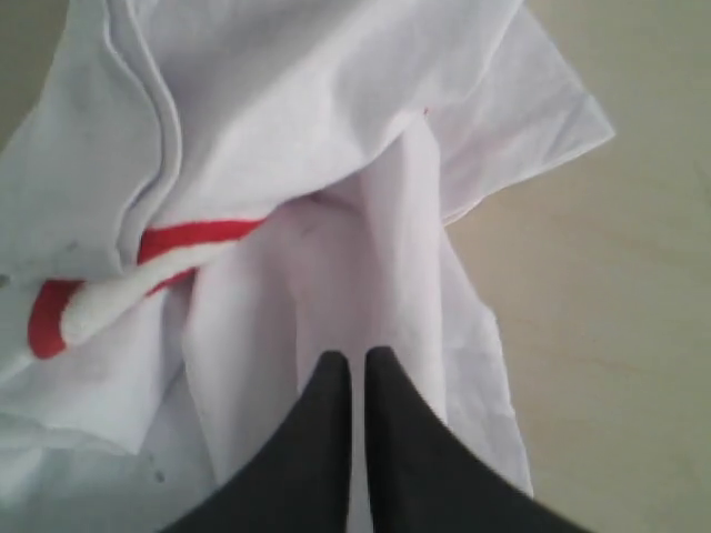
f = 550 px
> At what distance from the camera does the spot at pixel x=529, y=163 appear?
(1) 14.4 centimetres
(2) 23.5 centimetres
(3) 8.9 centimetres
(2) 23.5 centimetres
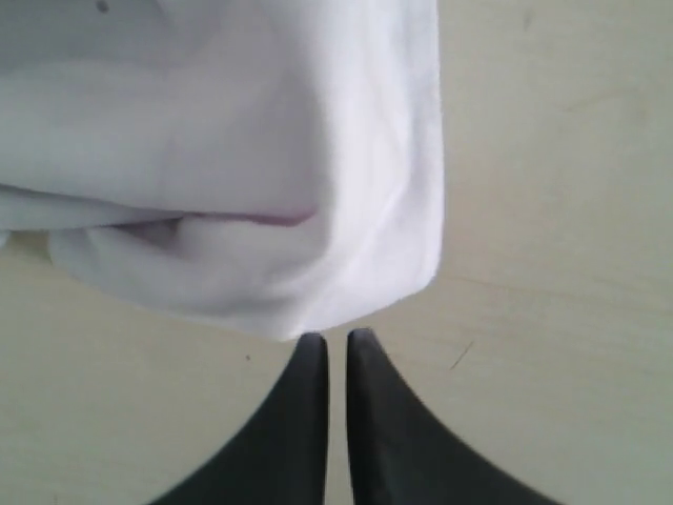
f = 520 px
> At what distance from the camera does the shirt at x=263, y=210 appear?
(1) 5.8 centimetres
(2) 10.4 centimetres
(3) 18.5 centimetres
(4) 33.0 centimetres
(3) 18.5 centimetres
